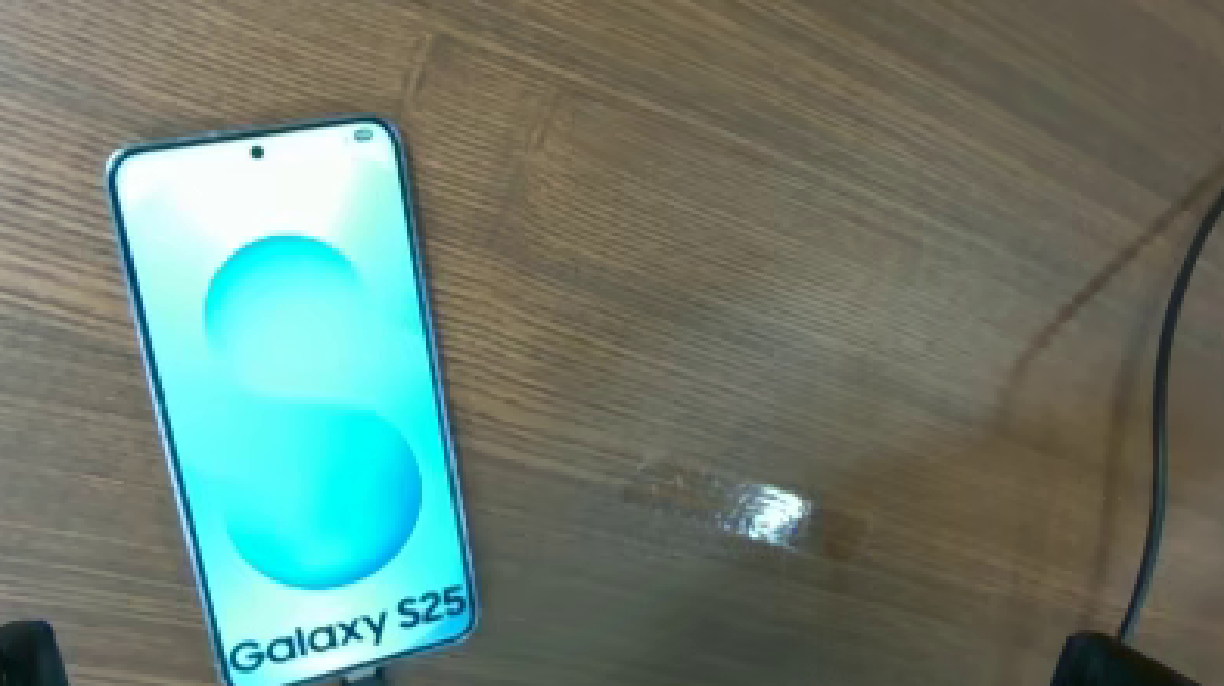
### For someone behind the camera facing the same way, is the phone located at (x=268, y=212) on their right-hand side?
no

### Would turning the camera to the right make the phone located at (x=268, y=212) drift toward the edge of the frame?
yes

